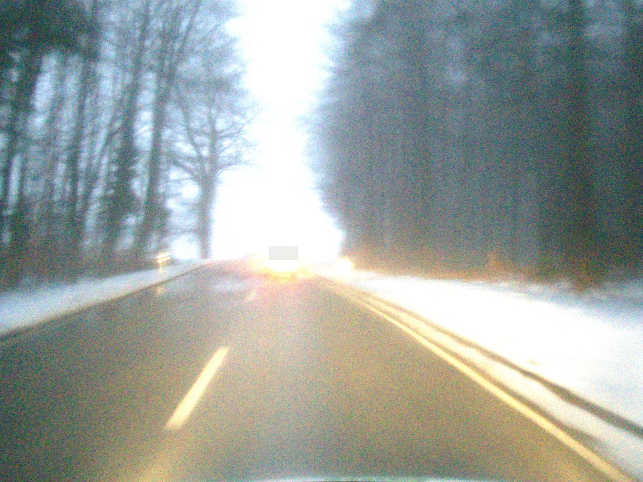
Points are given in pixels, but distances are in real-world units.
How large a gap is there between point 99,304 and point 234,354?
7.09 meters

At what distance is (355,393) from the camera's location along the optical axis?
694cm

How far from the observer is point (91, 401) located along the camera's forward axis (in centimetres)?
634

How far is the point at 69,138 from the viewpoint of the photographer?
27117 millimetres

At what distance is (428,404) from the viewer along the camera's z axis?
6.47 metres

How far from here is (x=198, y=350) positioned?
9.28 metres

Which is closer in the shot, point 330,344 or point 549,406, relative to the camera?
point 549,406

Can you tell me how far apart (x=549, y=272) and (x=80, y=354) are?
50.4ft

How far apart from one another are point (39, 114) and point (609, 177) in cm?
1610

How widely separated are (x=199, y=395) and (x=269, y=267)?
76.3 feet

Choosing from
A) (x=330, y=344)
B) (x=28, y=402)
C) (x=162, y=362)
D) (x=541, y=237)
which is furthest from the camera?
(x=541, y=237)

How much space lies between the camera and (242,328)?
11.7m

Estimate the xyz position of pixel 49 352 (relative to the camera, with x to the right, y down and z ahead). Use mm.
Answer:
(-3705, 1451, 8971)

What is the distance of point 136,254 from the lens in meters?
42.6

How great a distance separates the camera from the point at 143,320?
12677 millimetres

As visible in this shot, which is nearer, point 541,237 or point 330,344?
point 330,344

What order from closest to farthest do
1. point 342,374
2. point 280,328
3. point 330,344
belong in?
point 342,374 < point 330,344 < point 280,328

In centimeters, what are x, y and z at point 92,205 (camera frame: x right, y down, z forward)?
(-1069, -157, 3060)

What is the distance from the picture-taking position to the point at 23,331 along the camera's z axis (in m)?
11.1

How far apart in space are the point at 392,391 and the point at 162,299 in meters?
21.5

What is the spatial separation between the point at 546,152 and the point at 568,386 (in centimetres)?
1224

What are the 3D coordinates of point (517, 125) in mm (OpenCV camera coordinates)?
(6542, -3662, 21456)

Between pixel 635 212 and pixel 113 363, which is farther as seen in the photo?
pixel 635 212
